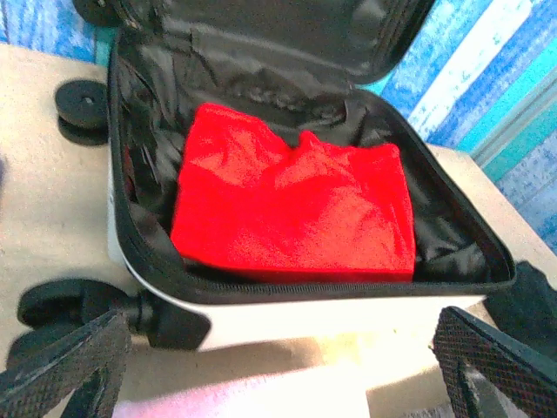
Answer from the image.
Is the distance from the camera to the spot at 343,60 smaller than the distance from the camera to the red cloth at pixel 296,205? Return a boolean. False
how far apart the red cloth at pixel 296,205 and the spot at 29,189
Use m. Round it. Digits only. 0.24
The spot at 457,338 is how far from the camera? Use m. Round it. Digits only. 0.08
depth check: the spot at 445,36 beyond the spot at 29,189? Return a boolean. True
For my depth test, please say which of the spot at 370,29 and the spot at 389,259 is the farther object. spot at 370,29
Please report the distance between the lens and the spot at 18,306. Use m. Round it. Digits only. 0.20
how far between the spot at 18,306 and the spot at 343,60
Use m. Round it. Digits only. 0.45
